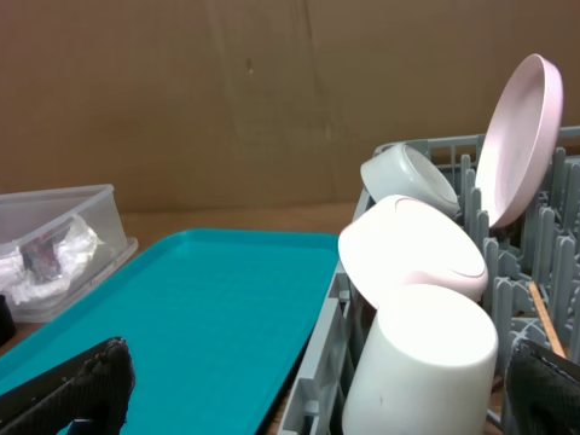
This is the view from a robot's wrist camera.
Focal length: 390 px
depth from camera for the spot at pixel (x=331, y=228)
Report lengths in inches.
22.5
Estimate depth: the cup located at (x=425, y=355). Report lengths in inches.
6.4
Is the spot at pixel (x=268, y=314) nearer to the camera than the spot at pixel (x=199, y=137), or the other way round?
spot at pixel (x=268, y=314)
